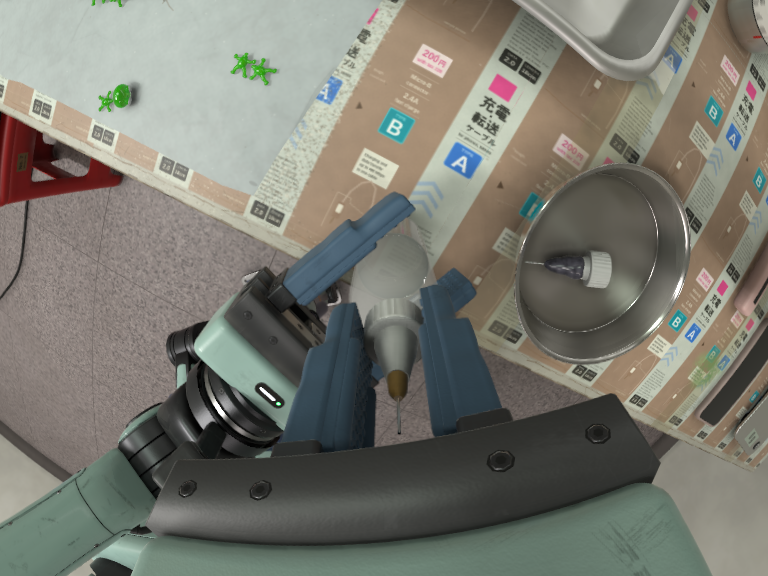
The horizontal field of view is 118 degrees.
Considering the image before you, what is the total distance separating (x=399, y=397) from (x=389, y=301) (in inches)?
1.76

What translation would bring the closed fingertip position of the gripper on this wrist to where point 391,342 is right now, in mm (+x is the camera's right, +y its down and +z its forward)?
(-2, 4, -23)

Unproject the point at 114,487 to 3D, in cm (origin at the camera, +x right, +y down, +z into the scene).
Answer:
(-16.7, 12.4, 16.5)

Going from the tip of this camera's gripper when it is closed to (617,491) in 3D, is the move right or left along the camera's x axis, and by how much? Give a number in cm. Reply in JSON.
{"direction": "right", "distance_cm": 3.1}

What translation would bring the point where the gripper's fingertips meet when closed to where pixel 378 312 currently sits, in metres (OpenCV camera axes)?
(-0.007, -0.005, -0.010)

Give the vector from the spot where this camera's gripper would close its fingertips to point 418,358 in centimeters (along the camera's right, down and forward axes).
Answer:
(0.9, 1.3, -0.9)

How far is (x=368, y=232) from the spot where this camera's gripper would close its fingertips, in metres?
0.049

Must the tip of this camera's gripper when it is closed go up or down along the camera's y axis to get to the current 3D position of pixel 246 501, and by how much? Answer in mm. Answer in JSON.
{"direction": "down", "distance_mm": 24}

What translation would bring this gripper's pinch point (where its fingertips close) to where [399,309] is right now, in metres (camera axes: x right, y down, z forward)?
(0.001, -0.007, -0.013)

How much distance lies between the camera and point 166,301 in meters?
1.088

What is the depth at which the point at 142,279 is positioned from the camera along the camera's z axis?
1.055m

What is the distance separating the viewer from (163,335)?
1144 mm

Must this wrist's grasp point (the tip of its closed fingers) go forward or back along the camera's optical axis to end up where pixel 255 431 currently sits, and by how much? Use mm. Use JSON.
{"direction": "forward", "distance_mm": 33}

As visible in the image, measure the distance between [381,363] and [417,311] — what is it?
0.029 meters

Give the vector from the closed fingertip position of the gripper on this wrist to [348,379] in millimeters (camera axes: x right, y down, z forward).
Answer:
(-15, 11, -49)

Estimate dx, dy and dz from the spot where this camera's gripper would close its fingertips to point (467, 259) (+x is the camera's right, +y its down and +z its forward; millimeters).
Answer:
(55, -35, 108)

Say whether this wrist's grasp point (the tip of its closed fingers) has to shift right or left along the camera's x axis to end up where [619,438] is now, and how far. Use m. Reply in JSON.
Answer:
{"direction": "right", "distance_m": 0.035}

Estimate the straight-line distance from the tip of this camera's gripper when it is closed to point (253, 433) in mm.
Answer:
106

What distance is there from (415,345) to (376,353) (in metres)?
0.015

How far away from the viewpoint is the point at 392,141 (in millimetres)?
227
